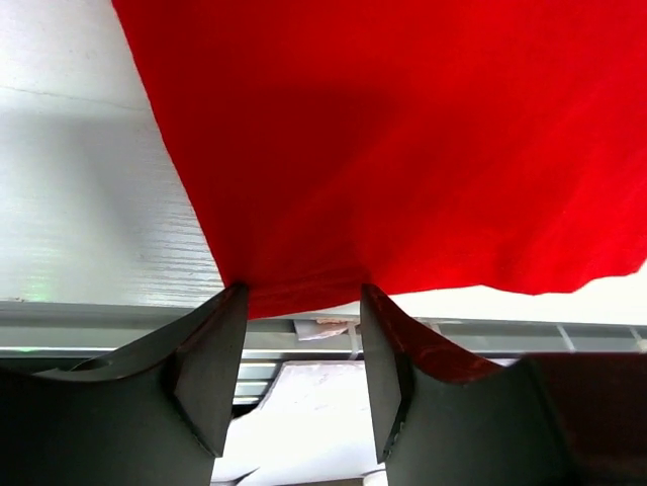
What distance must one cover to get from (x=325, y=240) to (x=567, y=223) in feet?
0.267

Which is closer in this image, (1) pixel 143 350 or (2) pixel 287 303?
(1) pixel 143 350

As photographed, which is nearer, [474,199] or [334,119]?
[334,119]

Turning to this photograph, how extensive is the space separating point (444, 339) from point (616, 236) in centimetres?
9.5

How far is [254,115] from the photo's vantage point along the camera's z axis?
90mm

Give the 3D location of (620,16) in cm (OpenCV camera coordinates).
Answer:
(6.3, -4.8, 8.2)

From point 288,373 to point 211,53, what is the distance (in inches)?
6.81

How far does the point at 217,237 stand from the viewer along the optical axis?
0.396 feet

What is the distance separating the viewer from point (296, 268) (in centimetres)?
13.5

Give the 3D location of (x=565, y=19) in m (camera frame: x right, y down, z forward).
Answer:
(0.052, -0.047, 0.081)

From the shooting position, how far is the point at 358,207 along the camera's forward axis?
0.116 meters

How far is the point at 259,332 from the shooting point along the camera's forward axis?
0.195 m

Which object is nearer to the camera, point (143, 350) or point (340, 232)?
point (143, 350)

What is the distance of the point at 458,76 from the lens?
88 millimetres

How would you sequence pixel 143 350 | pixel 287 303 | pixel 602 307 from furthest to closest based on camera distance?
pixel 602 307
pixel 287 303
pixel 143 350

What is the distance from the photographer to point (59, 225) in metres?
0.112

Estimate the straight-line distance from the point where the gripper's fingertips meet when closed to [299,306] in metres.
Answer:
0.010

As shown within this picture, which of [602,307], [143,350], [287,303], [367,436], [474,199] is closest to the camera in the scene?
[143,350]

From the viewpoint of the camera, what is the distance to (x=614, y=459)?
1.16 inches

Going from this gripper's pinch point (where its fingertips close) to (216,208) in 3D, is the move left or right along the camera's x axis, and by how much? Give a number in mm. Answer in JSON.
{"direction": "left", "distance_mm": 22}

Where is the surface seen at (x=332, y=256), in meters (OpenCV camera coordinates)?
(0.005, 0.003, 0.132)

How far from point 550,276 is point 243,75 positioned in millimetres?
138

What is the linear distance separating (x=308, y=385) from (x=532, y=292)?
0.133 metres

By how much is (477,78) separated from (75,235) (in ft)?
0.382

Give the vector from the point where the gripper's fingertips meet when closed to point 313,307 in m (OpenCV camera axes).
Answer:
(0.005, 0.007, 0.010)

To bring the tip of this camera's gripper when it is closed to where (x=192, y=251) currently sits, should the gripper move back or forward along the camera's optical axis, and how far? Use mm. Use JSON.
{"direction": "back", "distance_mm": 21}

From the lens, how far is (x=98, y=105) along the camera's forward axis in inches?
3.34
